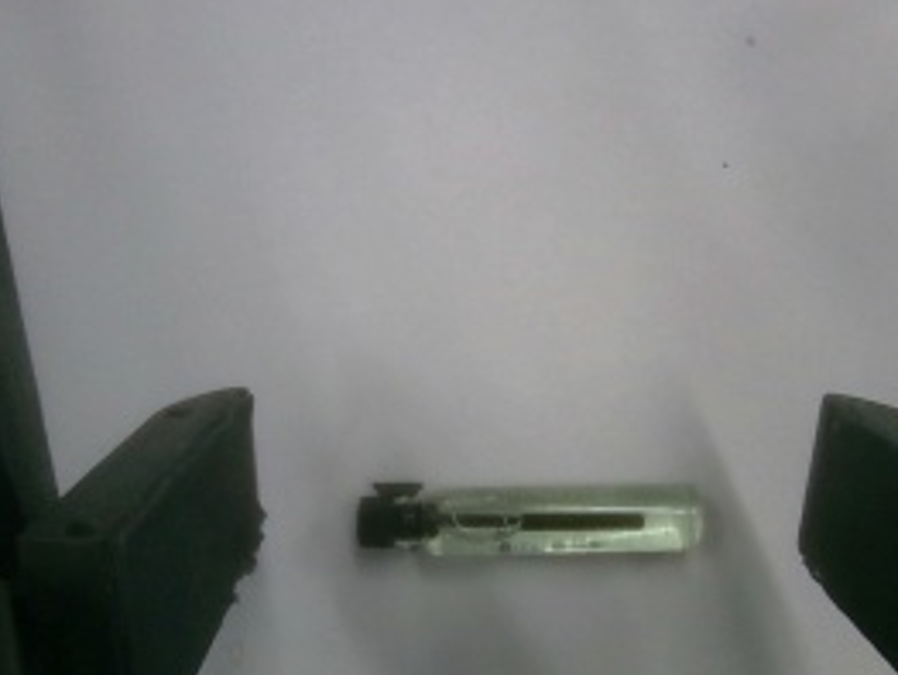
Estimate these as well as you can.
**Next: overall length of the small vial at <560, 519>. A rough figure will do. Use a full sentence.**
Along its longest axis, the small vial at <560, 519> measures 5 cm.

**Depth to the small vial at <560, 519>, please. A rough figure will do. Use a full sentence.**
Relative to the camera, the small vial at <560, 519> sits at a depth of 11 cm.

